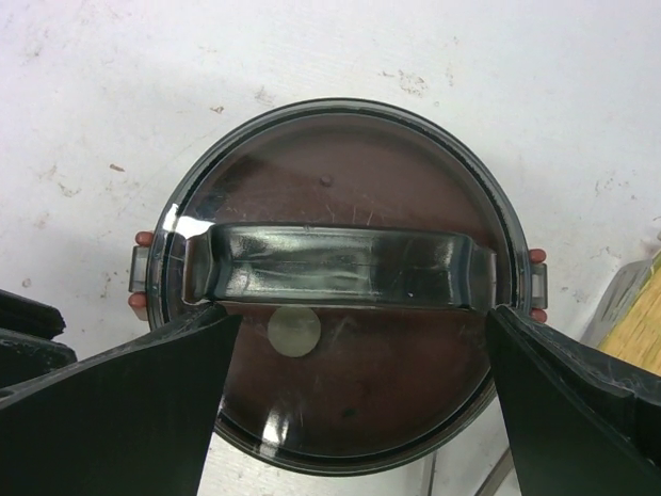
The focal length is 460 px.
lateral correction for the lid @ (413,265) ... Right 1.7 cm.
measured depth of the lid ... 13.9 cm.
